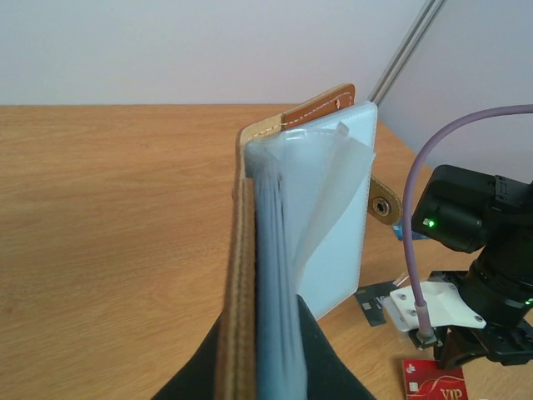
Question: Moving rightward in the image from the leather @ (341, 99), is the gripper heading away from or toward the red card @ (428, 382)?
Answer: Toward

Question: If something is placed just right of the red card @ (428, 382) in the picture, is it on the side of the red card @ (428, 382) that faces the leather?
Answer: No

